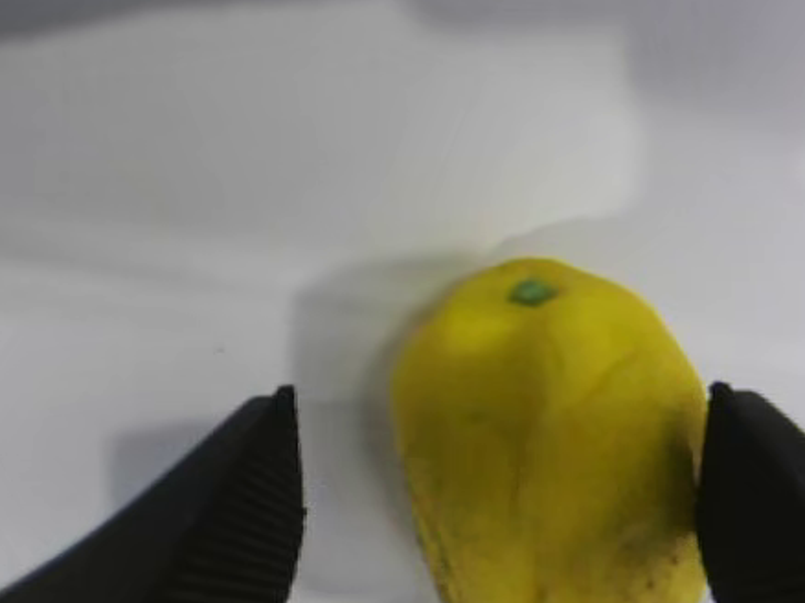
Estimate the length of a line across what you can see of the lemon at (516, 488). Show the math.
Physical span ≈ 3.9 cm
Opposite edges: (410, 488), (693, 488)
Span in the image = 693 − 410 = 283 px
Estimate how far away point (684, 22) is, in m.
0.159
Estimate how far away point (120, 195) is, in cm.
12.5
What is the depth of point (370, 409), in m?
0.150
